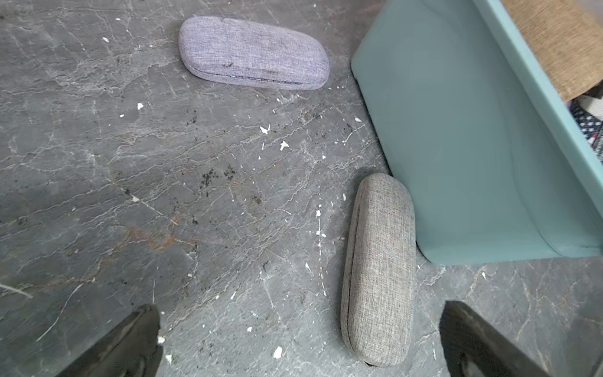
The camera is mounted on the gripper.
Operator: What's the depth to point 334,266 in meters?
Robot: ~0.275 metres.
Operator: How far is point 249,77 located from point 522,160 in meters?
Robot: ~0.237 metres.
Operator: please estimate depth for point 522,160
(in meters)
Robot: ~0.208 metres.
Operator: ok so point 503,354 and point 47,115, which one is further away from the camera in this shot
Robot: Point 47,115.
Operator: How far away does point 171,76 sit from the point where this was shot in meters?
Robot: ~0.268 metres.
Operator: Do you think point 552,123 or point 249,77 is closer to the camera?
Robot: Point 552,123.
